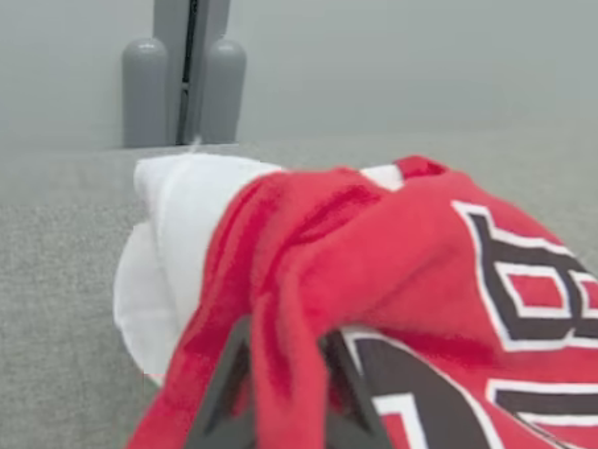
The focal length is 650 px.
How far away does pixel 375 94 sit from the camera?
727 mm

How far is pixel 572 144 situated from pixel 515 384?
0.278 meters

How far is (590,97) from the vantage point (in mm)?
846

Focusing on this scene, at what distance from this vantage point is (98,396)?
0.190 m

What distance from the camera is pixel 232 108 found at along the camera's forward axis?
0.658m

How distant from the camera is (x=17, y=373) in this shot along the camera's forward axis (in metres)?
0.191

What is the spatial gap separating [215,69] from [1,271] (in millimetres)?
431

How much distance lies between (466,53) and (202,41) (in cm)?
29.6

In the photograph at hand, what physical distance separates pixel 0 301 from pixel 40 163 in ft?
0.273

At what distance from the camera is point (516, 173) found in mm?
332

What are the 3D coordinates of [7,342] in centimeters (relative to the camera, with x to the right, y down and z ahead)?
(-9.2, 3.7, 20.0)

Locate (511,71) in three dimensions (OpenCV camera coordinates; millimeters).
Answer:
(248, -177, 769)

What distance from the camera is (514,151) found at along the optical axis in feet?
1.173

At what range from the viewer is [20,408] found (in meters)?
0.182

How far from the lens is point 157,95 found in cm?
61.6

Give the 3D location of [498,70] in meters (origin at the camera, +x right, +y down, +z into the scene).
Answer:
(0.231, -0.176, 0.761)
